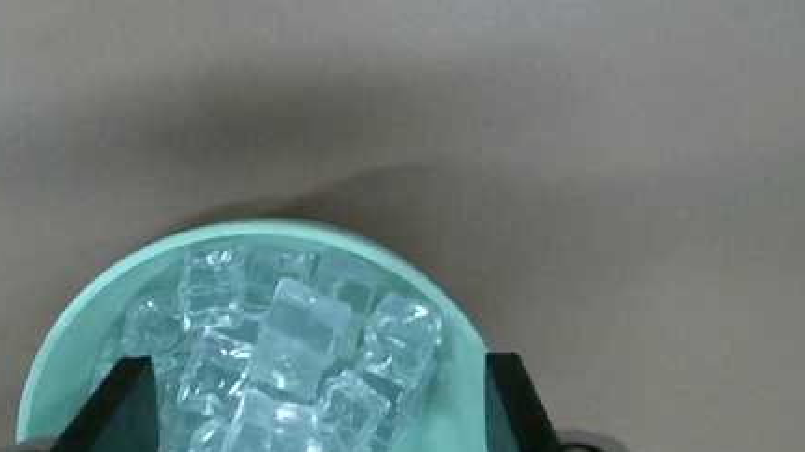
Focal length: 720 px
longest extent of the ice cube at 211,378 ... 2.6 cm
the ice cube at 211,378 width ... 1.8 cm
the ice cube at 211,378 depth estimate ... 21.8 cm
